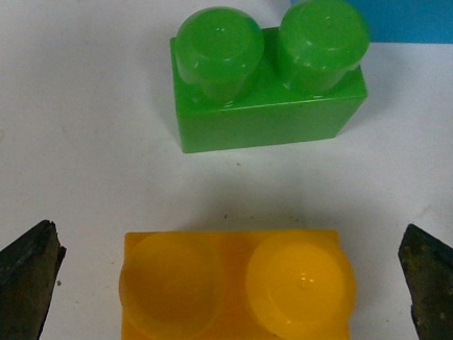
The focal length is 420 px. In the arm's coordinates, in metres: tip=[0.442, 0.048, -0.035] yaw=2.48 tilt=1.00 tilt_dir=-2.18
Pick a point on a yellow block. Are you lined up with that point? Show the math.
Yellow block: at (233, 289)
Where the gripper would land if lowered straight down: (225, 252)
Gap right in the image: about 0.002 m
Gap up in the image: about -0.010 m
Image right, in the arm's axes = (cos(yaw), sin(yaw)) = (cos(2.48), sin(2.48)) = (-0.789, 0.614)
Image up, in the arm's axes = (-sin(yaw), cos(yaw)) = (-0.614, -0.789)
Move = gap right * image right + gap up * image up = 0.002 * (-0.789, 0.614) + (-0.010) * (-0.614, -0.789) = (0.005, 0.009) m
Goal = tip + move = (0.442, 0.048) + (0.005, 0.009) = (0.447, 0.057) m
Distance to move = sqrt(0.005^2 + 0.009^2) = 0.010 m
Lined up (within 0.02 m)? 0.010 < 0.02, so yes
